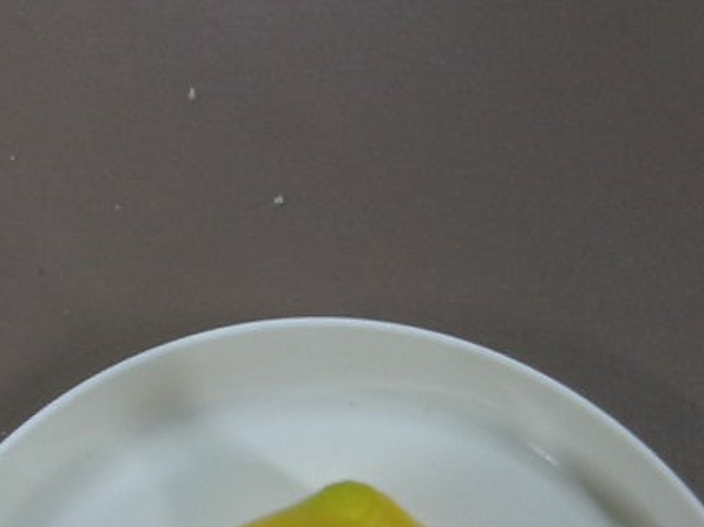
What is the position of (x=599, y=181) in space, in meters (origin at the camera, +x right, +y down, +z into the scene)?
(0.057, -0.019, 0.185)

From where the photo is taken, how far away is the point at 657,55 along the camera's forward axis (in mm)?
191

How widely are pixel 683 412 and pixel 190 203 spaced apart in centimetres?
12.2

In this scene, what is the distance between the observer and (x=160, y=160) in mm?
179

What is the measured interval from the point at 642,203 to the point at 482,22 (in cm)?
5.7

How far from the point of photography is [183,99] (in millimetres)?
182

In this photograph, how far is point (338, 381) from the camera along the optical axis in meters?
0.164

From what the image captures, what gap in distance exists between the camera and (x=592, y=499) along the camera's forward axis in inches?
6.47

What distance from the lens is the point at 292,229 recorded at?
17.9 centimetres

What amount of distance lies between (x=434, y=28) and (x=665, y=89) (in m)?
0.056

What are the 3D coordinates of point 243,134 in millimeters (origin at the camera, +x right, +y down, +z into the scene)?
(-26, -31, 181)

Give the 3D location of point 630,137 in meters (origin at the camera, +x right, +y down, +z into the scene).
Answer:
(0.065, -0.029, 0.187)

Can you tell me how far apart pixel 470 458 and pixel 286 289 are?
5.5cm

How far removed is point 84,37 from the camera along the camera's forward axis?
0.598 feet

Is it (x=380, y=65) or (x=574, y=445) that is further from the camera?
(x=380, y=65)

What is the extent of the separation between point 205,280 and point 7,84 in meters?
0.068

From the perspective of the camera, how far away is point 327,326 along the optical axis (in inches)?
6.30

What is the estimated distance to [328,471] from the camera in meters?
0.164

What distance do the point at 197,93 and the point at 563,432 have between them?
11.3 cm

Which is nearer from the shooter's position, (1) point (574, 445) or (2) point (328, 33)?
(1) point (574, 445)

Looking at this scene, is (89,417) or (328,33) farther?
(328,33)
